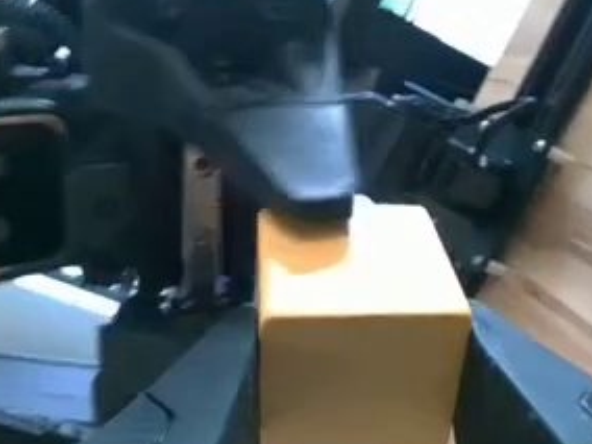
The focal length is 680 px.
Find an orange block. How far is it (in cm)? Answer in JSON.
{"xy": [361, 299], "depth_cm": 9.5}
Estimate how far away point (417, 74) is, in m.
0.96
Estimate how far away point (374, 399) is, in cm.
9.8
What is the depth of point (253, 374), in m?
0.09
